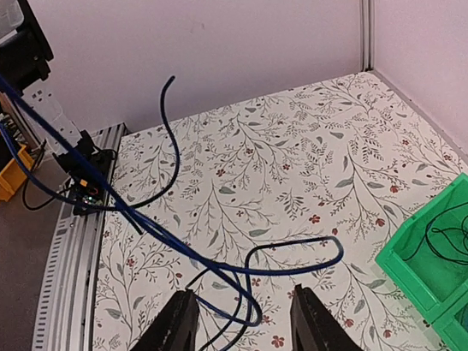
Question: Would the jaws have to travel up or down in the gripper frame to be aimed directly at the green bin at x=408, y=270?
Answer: In the gripper's frame, pointing straight at the green bin at x=408, y=270 requires the gripper to move down.

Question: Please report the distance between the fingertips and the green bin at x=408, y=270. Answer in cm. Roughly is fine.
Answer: Distance from the claw tips to the green bin at x=408, y=270 is estimated at 31 cm.

